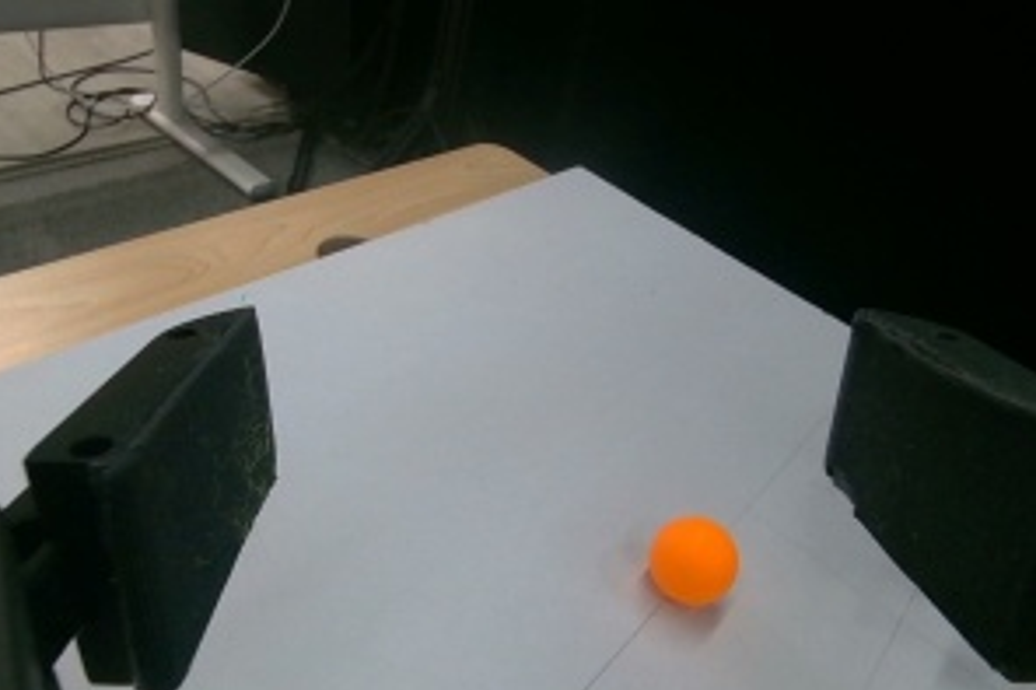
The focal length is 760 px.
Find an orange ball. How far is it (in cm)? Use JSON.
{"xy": [694, 562], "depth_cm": 33.3}
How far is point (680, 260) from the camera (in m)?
0.604
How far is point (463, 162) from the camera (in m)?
0.693
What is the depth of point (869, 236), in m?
1.171
